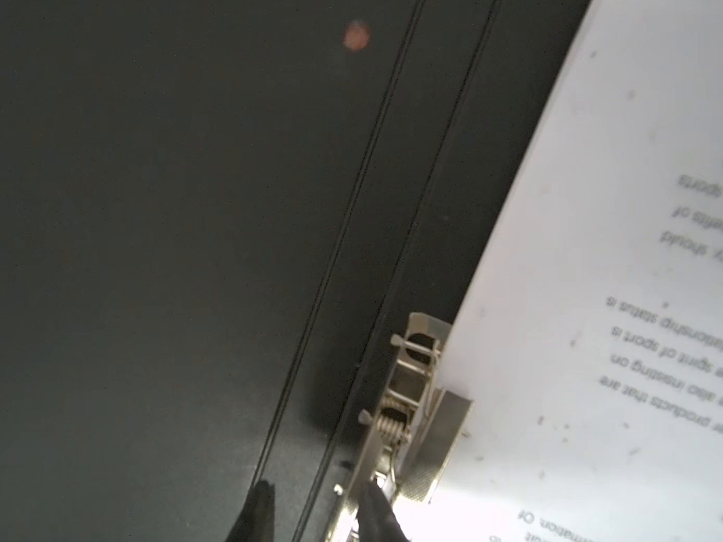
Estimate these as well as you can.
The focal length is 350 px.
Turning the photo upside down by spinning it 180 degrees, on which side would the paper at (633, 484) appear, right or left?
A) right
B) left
B)
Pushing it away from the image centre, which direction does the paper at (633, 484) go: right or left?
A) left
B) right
B)
